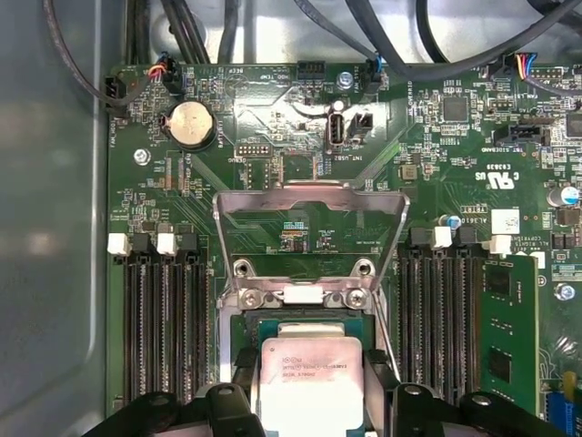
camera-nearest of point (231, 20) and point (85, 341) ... point (85, 341)
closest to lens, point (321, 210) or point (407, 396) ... point (407, 396)
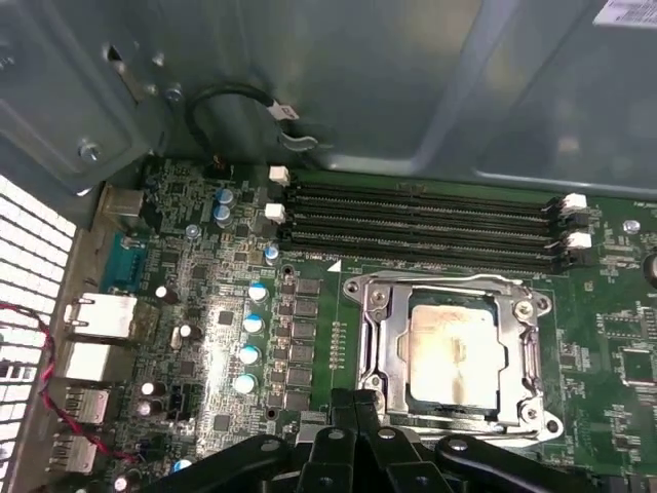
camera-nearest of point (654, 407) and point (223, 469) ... point (223, 469)
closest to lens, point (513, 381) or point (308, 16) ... point (308, 16)
